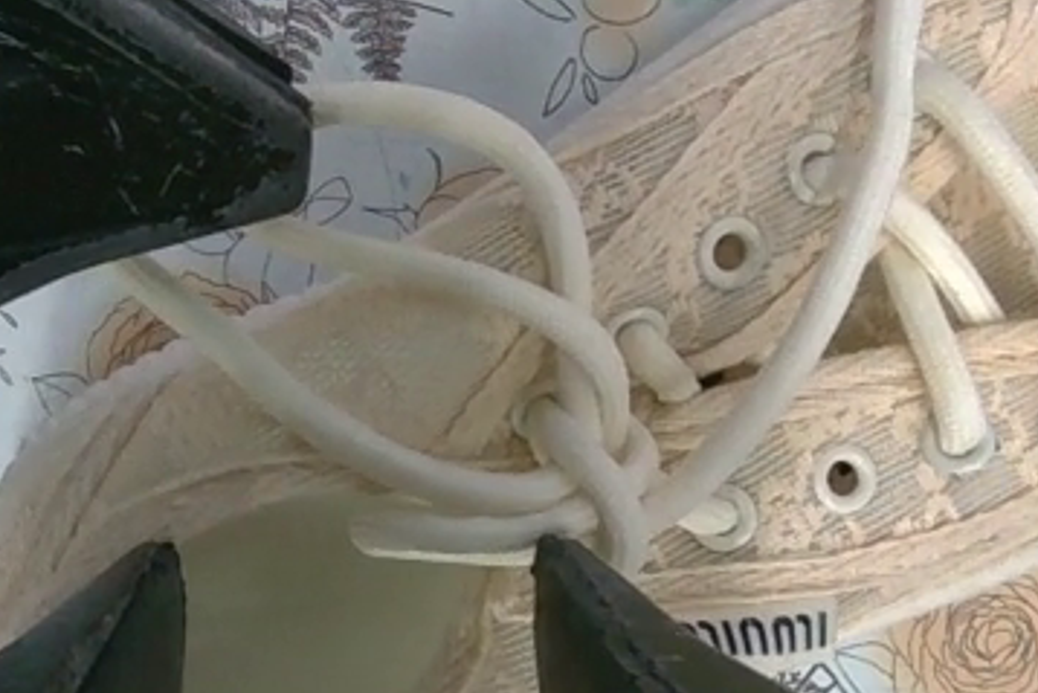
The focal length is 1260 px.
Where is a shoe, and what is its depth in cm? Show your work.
Pixel: (1030, 213)
Endpoints: (672, 53), (937, 605)
Apparent span = √((937 - 672)² + (605 - 53)²) = 612 px
Real span ≈ 8.0 cm
Depth = focal length × real span / apparent span = 1260 × 8.0 / 612 = 16.5 cm
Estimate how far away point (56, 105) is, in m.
0.121
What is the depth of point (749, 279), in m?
0.157
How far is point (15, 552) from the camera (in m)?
0.168
